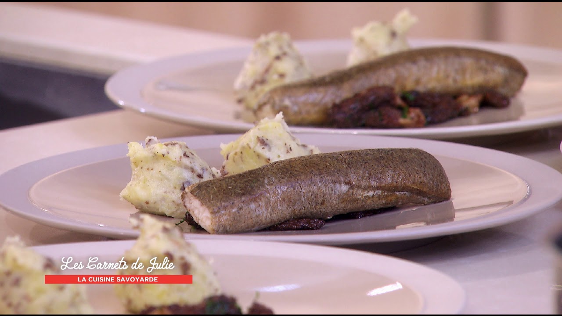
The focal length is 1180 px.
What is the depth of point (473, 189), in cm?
79.2
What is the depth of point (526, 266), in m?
0.688
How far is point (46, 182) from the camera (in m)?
0.804
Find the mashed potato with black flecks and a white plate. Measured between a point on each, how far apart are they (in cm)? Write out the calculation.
Mashed potato with black flecks: at (181, 260), depth ≈ 57.9 cm
White plate: at (296, 277), depth ≈ 60.7 cm
Offset across the image ≈ 5.8 cm
Depth offset = 60.7 − 57.9 = 2.8 cm
Total distance = √(offset across the image² + depth offset²) = √(5.8² + 2.8²) = 6.4 cm
